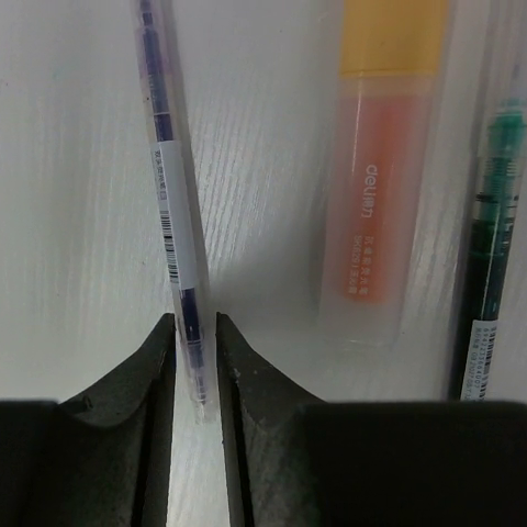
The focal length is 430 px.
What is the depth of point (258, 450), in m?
0.05
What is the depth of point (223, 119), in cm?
13.4
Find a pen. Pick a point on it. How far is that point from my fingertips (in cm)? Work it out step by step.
Where the fingertips would meet: at (195, 324), depth ≈ 14.9 cm
Pen: at (153, 57), depth ≈ 13.5 cm
Forward = object depth - fingertip depth = 13.5 - 14.9 = -1.4 cm
Right of the fingertips ≈ -1.3 cm
Down from the fingertips ≈ -8.6 cm
Distance = sqrt(forward^2 + right^2 + down^2) = sqrt((-1.4)^2 + (-1.3)^2 + (-8.6)^2) = 8.8 cm
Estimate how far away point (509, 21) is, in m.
0.11
